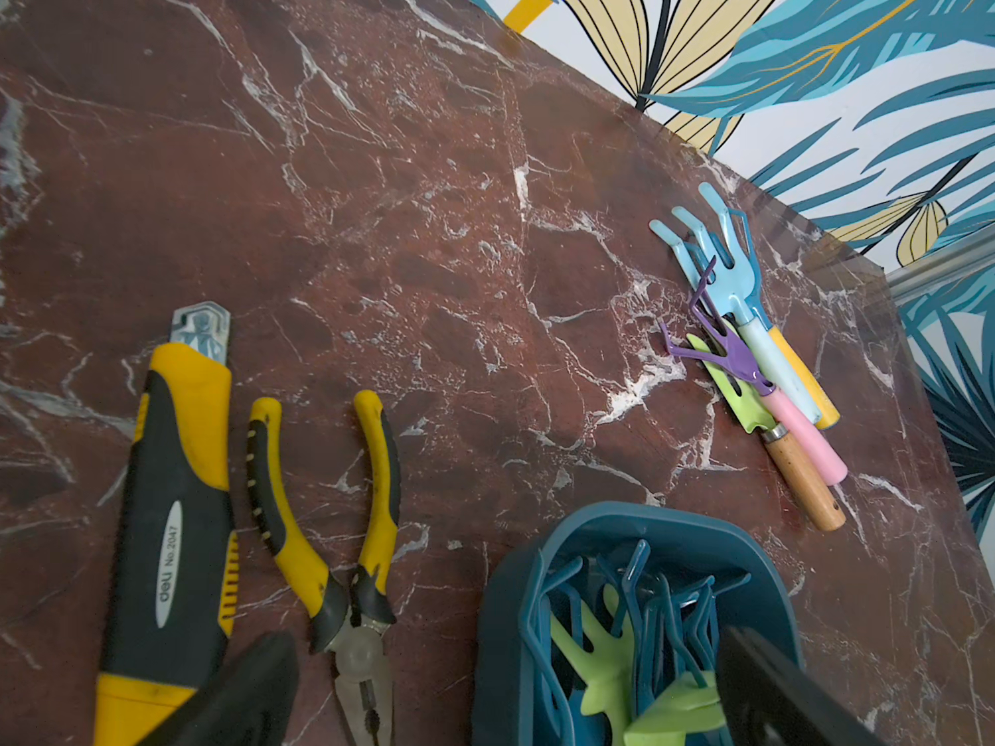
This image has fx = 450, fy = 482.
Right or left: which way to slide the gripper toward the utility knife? left
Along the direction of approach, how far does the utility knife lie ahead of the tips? 2.2 in
